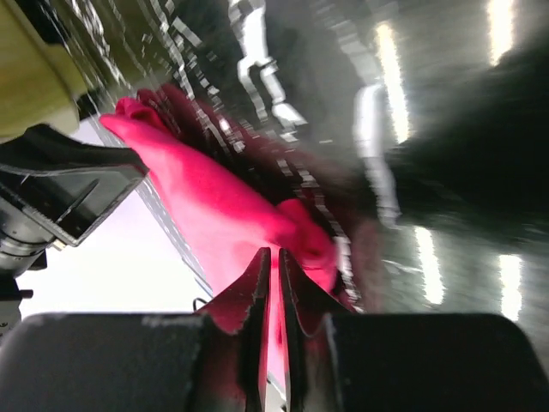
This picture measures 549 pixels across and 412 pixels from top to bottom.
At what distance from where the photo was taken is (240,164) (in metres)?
0.18

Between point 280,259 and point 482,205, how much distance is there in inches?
2.80

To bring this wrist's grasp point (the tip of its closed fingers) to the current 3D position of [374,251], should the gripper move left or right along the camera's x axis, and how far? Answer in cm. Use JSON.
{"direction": "right", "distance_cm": 3.9}

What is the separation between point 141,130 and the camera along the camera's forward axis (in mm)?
231

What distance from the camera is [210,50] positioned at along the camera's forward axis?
0.14 metres

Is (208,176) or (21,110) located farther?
(21,110)

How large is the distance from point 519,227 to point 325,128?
60 mm

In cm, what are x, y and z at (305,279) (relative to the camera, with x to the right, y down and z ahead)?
(0.9, 2.1, 10.3)

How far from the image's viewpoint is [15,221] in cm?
27.9

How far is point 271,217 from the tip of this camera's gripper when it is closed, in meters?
0.02

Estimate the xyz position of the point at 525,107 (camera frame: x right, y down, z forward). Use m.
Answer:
(0.045, -0.019, 0.061)

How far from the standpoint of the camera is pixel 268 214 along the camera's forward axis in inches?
6.00

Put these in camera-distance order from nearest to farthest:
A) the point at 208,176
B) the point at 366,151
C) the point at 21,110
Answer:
the point at 366,151
the point at 208,176
the point at 21,110

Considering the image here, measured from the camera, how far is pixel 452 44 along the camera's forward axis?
0.06 meters

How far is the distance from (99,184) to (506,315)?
0.907 feet

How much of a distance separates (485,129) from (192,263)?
757mm

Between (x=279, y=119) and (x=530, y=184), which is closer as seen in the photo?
(x=530, y=184)

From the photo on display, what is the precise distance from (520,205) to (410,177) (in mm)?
27

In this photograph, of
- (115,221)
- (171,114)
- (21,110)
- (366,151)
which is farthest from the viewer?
(115,221)

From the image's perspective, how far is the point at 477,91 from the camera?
0.07 m

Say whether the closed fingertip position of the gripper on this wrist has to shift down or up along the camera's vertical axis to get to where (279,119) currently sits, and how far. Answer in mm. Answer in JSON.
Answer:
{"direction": "up", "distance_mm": 53}

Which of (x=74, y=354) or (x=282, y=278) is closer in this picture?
(x=74, y=354)

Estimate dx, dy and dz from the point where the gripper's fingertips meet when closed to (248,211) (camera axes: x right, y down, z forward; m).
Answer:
(-0.012, -0.018, 0.010)

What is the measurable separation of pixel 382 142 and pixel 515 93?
1.42 inches

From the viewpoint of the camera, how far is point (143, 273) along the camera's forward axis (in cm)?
91.1

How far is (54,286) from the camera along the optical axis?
0.79 m

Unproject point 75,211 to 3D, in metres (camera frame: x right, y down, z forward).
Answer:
(-0.170, 0.002, 0.278)
